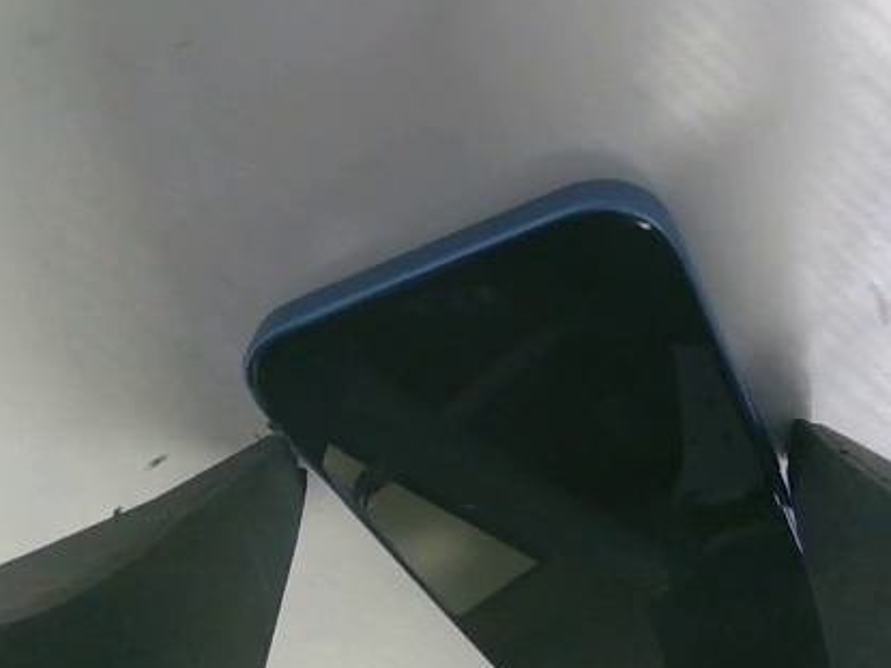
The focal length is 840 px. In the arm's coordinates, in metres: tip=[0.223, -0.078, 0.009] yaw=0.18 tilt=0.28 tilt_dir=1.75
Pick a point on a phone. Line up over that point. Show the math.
Phone: at (516, 396)
Going straight down, the gripper lands at: (542, 443)
Error right in the image: about -0.004 m
Error up in the image: about 0.017 m
Image right, in the arm's axes = (cos(yaw), sin(yaw)) = (cos(0.18), sin(0.18)) = (0.984, 0.179)
Image up, in the arm's axes = (-sin(yaw), cos(yaw)) = (-0.179, 0.984)
Move = error right * image right + error up * image up = -0.004 * (0.984, 0.179) + 0.017 * (-0.179, 0.984) = (-0.007, 0.016) m
New position = tip + move = (0.223, -0.078) + (-0.007, 0.016) = (0.216, -0.062) m
Length of the move = sqrt((-0.007)^2 + 0.016^2) = 0.017 m
Lined up before the move (within 0.02 m)? 0.017 < 0.02, so yes
